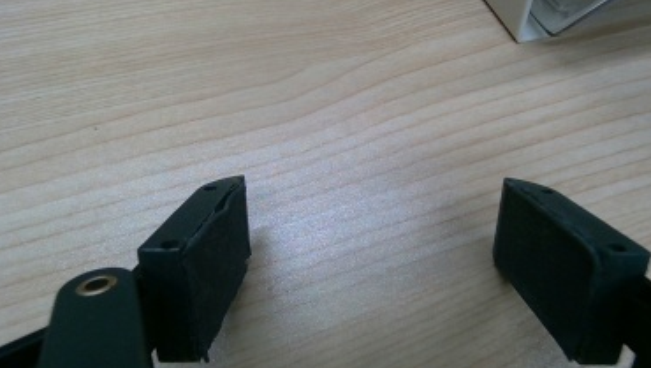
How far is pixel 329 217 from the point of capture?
113 mm

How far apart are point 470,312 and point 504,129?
0.06 metres

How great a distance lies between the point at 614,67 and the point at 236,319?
0.16 metres

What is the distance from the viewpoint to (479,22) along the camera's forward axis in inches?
5.98

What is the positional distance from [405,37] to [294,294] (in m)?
0.11

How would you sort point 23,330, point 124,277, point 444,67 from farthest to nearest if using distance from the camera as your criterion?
point 444,67
point 23,330
point 124,277

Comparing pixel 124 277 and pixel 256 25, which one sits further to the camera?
pixel 256 25

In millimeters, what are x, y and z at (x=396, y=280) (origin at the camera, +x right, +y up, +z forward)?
(19, -26, 104)

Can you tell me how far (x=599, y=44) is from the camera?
0.474 ft

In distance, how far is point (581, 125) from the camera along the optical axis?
12.7 centimetres

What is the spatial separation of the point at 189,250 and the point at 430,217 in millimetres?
72

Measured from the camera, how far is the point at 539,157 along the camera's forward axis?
12.1cm

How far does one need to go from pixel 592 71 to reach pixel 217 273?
14.8 centimetres

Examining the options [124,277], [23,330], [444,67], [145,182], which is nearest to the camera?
[124,277]

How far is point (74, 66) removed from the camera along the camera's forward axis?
0.14 m

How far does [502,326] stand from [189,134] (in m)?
0.11

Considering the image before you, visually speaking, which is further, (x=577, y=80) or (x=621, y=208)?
(x=577, y=80)

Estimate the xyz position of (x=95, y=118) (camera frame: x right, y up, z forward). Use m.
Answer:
(-0.078, 0.022, 0.131)

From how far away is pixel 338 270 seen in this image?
0.10m

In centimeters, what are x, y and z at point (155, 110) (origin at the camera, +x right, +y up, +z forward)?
(-5.8, 2.5, 13.3)

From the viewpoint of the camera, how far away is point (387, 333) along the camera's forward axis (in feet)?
0.32

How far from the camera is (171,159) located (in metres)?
0.12

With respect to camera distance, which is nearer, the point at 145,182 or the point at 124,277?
the point at 124,277
